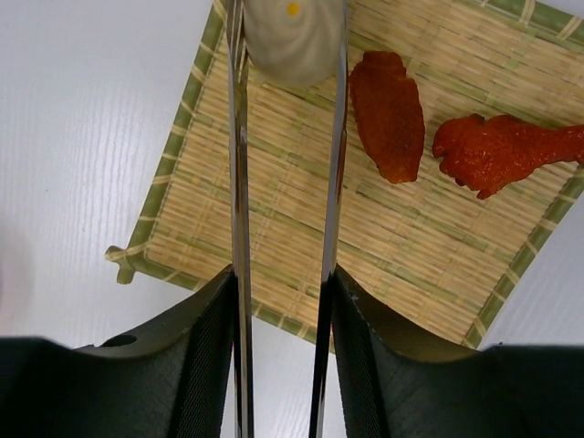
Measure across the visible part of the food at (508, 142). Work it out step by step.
Actual span ≈ 3.3 cm
Endpoints: (508, 115), (508, 183)
Span in pixels = 183 - 115 = 68 px
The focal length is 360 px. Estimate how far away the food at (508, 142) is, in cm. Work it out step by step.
Depth = focal length × actual span / span in pixels = 360 × 3.3 / 68 = 17.5 cm
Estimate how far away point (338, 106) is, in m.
0.188
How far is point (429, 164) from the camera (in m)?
0.192
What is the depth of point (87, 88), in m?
0.208
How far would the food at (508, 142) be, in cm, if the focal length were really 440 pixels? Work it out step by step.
Depth = focal length × actual span / span in pixels = 440 × 3.3 / 68 = 21.4 cm
